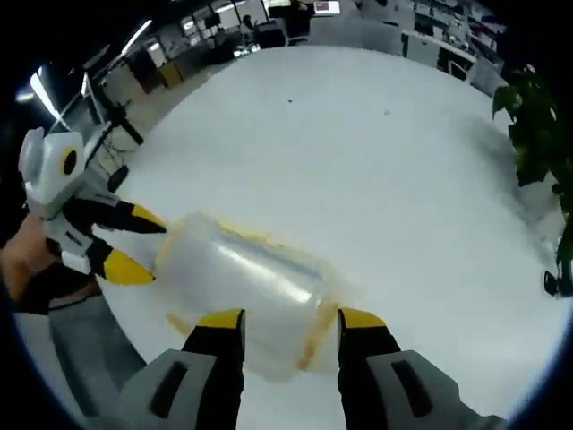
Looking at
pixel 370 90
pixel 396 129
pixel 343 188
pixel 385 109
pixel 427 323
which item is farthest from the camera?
pixel 370 90

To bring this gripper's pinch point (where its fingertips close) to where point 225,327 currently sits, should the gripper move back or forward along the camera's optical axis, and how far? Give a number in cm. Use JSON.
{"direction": "back", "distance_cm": 4.2}

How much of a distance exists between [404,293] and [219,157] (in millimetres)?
357

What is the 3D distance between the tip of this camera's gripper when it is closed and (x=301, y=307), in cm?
7.6

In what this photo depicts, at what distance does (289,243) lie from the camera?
0.743 ft

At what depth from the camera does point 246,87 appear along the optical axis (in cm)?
45.1

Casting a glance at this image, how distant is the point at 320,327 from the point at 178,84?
4820mm

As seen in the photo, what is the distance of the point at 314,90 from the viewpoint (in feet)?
1.217

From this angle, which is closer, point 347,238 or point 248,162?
point 347,238

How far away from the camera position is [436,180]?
22.1 centimetres

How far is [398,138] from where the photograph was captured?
267mm

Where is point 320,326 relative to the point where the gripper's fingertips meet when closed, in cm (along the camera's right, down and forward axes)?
(2.2, 5.9, 5.2)

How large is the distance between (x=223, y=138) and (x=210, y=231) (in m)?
0.206

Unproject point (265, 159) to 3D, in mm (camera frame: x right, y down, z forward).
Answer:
(-37, -99, 294)

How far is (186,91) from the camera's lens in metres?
2.412

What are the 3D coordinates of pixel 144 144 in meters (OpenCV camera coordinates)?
(-0.479, -0.252, 0.460)

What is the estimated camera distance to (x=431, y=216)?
20.2 cm

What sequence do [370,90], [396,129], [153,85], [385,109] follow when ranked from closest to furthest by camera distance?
[396,129], [385,109], [370,90], [153,85]

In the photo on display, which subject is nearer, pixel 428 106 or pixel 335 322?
pixel 335 322

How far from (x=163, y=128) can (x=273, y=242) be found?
0.562m

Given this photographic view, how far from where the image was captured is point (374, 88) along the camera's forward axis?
1.149 ft

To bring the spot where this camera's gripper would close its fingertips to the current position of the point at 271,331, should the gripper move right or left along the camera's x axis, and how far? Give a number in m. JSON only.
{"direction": "left", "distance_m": 0.030}

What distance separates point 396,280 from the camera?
0.598ft

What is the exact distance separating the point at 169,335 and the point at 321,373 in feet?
0.700

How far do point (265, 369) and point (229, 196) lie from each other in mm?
241

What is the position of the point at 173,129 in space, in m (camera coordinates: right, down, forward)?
(-0.340, -0.268, 0.438)

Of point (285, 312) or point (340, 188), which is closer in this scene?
point (285, 312)
